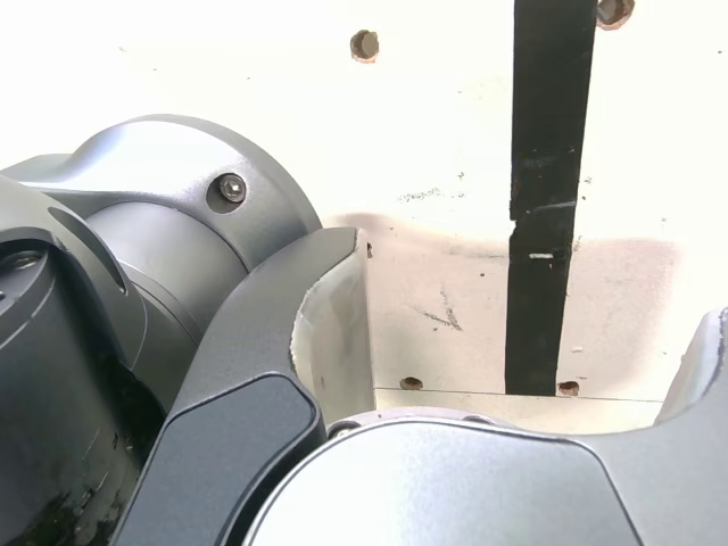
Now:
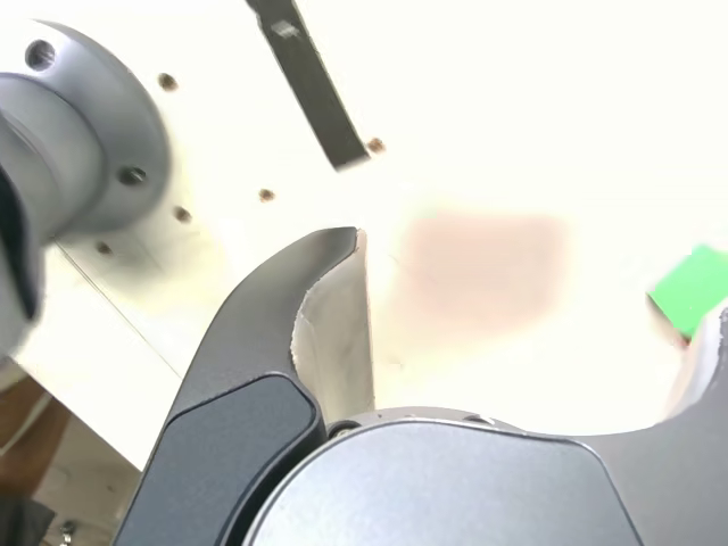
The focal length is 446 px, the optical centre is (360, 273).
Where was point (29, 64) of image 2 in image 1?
[206, 199]
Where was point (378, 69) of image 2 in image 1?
[623, 329]
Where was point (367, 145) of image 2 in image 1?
[560, 385]
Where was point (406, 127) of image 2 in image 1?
[615, 387]
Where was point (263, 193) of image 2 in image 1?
[409, 381]
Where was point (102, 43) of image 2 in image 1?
[302, 184]
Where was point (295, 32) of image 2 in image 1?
[551, 262]
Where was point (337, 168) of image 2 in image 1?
[509, 391]
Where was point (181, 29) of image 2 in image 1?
[412, 207]
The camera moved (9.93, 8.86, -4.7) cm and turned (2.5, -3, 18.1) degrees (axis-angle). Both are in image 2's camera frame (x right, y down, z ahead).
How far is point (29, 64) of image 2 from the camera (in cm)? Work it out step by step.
Match in image 1: (206, 199)
Lens distortion: small
Without the rotation = (206, 199) rotated by (-2.5, 3, -18.1) degrees = (220, 266)
Disparity in y = 266 - 64 = 202 px
Pixels from centre = 266 - 273 = -7 px
Depth = (focal length * move down - pixels from centre * move ahead) / disparity = (446 * 8.86 - (-7) * (-4.7)) / 202 = (3951.56 - 32.9) / 202 = 3918.66 / 202 = 19.4 cm
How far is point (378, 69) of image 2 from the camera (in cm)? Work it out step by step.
Match in image 1: (623, 329)
Lens distortion: small
Without the rotation = (623, 329) rotated by (-2.5, 3, -18.1) degrees = (664, 259)
Disparity in x = 664 - 378 = 286 px
Pixels from centre = 664 - 360 = 304 px
Depth = (focal length * move right - pixels from centre * move ahead) / disparity = (446 * 9.93 - 304 * (-4.7)) / 286 = (4428.78 - (-1428.8)) / 286 = 5857.58 / 286 = 20.5 cm
